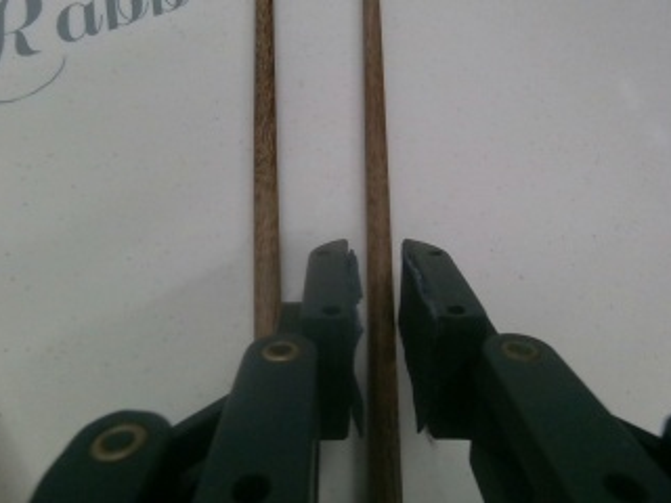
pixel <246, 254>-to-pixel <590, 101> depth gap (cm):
4.7
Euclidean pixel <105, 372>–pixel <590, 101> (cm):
17.2
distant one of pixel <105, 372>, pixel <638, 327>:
pixel <638, 327>
